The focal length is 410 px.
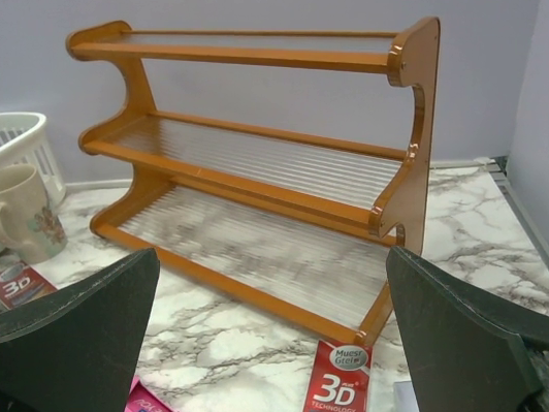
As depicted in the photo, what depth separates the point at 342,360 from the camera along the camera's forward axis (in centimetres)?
39.4

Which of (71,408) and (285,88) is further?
(285,88)

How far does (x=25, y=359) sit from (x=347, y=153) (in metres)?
0.456

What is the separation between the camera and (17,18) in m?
0.697

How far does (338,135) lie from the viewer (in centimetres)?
75.4

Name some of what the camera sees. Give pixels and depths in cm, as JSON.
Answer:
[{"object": "shelf", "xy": [264, 160], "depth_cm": 52.7}, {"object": "red carton", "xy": [334, 401], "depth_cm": 36.4}]

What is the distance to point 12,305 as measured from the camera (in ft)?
1.737

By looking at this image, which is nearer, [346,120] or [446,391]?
[446,391]

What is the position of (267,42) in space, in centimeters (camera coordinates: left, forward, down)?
(0.7, 43.9, -17.7)

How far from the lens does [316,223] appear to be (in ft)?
2.078

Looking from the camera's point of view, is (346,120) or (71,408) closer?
(71,408)

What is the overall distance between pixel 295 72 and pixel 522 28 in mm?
363

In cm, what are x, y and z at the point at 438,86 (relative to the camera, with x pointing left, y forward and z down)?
(-28.0, 68.0, -20.5)

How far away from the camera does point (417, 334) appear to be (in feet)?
0.373

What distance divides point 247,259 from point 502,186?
449 mm

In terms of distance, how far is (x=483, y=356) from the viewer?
0.246 feet

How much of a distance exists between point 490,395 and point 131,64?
0.699 m

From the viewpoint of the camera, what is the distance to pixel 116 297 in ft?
0.376
